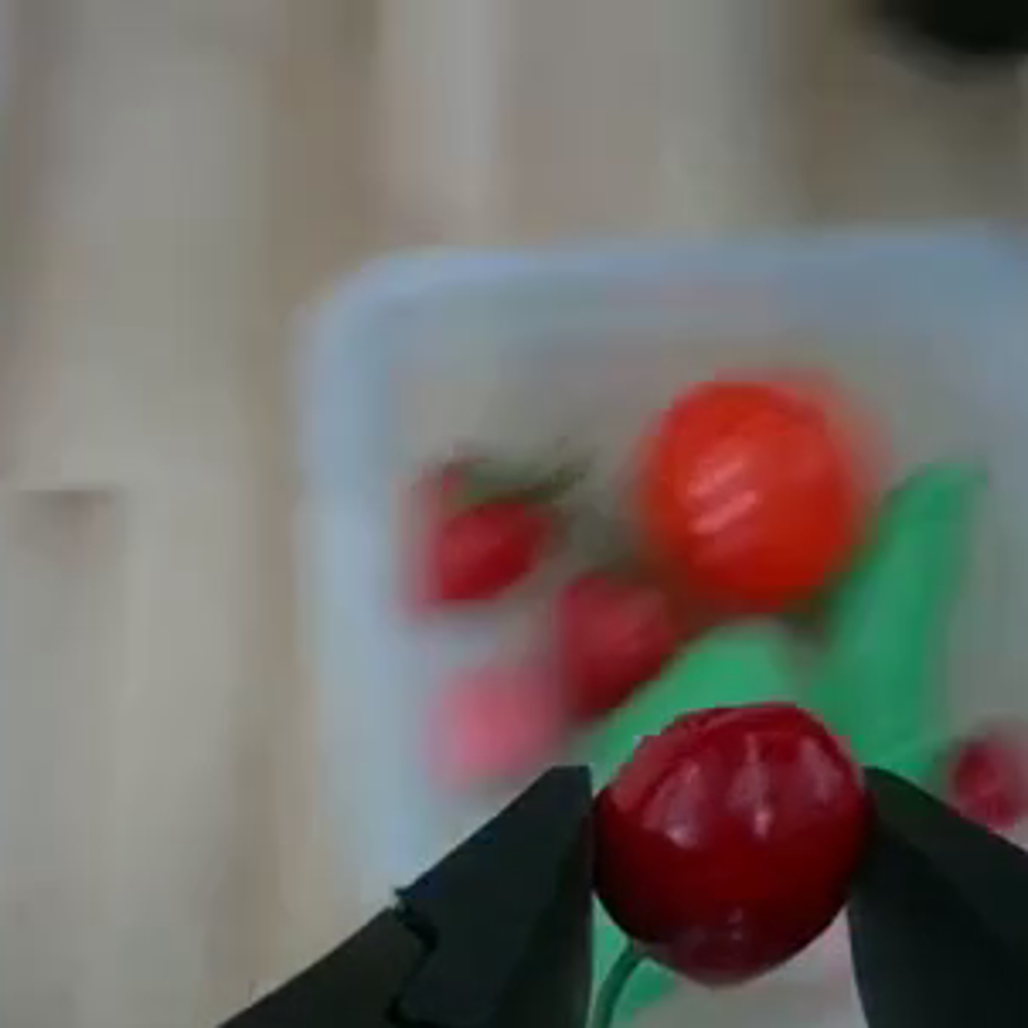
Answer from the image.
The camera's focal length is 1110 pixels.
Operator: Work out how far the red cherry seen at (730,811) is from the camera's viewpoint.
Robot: Roughly 10.0 centimetres.
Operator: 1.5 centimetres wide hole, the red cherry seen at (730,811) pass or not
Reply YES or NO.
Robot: NO
